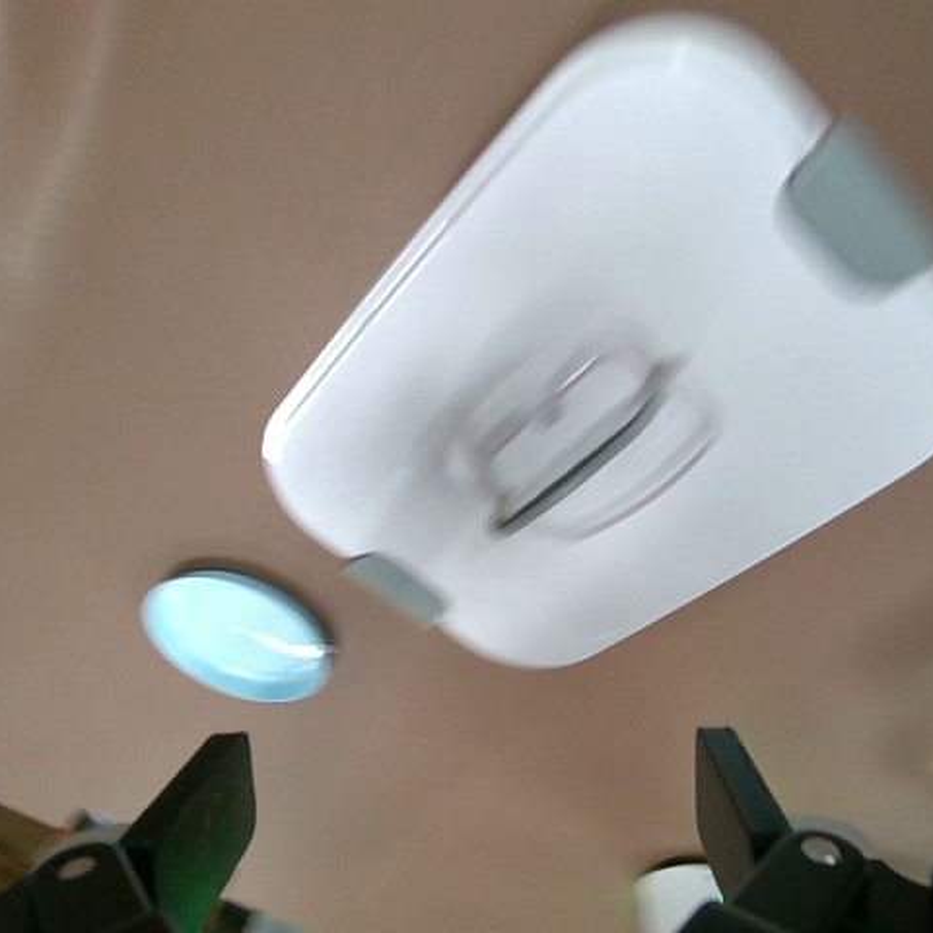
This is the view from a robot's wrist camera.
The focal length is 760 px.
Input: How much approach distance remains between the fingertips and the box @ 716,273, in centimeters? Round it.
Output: 16 centimeters from the fingertips.
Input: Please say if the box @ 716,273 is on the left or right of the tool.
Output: Right.
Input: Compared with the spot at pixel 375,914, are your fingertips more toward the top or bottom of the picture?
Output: The fingertips are closer to the top edge than the spot at pixel 375,914.
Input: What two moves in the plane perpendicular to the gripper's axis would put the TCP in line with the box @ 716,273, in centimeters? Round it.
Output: Move the gripper 9 centimeters to the right and 12 centimeters up.
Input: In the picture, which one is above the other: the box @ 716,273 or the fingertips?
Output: In the picture, the box @ 716,273 is above the fingertips.
